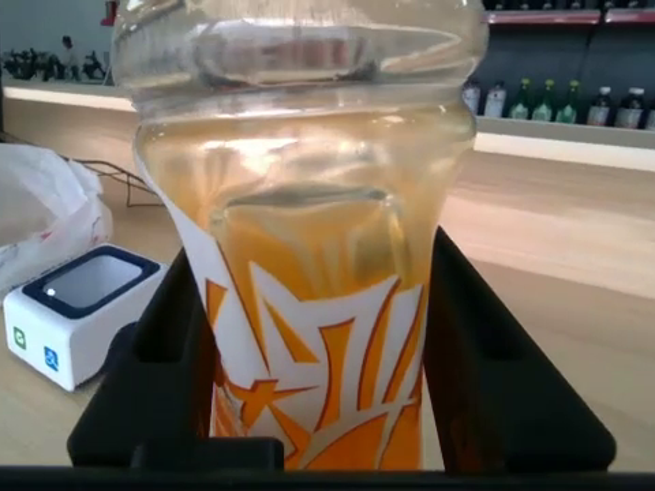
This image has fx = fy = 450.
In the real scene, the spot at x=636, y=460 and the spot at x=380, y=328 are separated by 332 mm, point to point.
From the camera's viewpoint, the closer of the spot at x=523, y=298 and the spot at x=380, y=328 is the spot at x=380, y=328.
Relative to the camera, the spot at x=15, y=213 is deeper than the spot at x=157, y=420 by 500 mm.
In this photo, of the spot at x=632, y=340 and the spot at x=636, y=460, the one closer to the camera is the spot at x=636, y=460.
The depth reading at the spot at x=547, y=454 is 68 mm.
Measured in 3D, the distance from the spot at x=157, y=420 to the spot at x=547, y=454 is 58 mm.
